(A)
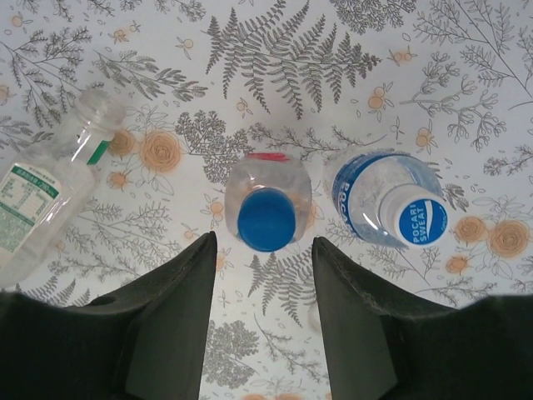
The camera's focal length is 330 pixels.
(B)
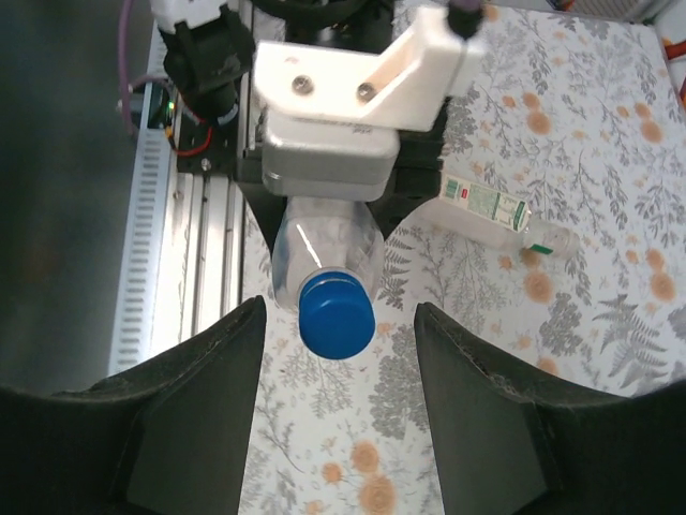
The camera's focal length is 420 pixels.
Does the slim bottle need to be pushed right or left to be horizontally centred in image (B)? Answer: left
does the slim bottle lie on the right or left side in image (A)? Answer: left
